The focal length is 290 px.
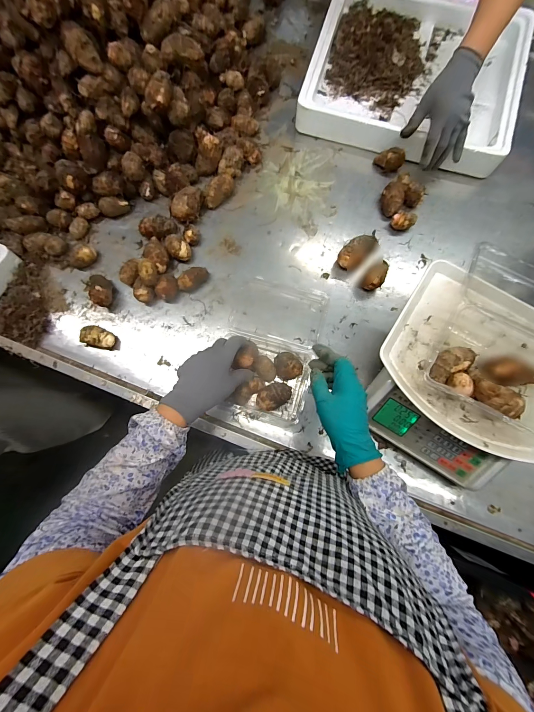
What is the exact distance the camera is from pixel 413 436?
49.7 centimetres

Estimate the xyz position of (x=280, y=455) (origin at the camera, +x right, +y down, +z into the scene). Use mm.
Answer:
(20, 145, 420)

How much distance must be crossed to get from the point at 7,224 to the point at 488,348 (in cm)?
92.1

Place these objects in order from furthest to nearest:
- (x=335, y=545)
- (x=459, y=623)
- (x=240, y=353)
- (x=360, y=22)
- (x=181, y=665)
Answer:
(x=360, y=22) → (x=240, y=353) → (x=459, y=623) → (x=335, y=545) → (x=181, y=665)

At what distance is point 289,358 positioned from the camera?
1.672 feet

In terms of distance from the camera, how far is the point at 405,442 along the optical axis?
505mm

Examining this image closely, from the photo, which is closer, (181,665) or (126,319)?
(181,665)

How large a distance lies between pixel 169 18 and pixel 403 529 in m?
0.907

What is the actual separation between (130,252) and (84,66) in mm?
315

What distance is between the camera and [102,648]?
0.158 meters

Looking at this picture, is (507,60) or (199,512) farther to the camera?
(507,60)

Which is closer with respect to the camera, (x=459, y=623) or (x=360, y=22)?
(x=459, y=623)

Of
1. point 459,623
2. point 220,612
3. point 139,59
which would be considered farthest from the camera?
point 139,59

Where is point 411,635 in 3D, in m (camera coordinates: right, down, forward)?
(0.094, 0.182, 0.188)

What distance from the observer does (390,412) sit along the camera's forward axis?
49.6cm

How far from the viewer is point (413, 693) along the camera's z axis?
6.43 inches

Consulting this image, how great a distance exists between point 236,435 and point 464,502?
1.398ft

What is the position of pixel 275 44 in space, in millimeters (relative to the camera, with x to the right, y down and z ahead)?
(22, -790, 731)

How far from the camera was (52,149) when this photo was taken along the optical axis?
0.600m

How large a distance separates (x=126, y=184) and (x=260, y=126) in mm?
336

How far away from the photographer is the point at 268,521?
0.242 meters

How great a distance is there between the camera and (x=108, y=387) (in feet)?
1.750

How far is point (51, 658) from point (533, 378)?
1.855 feet
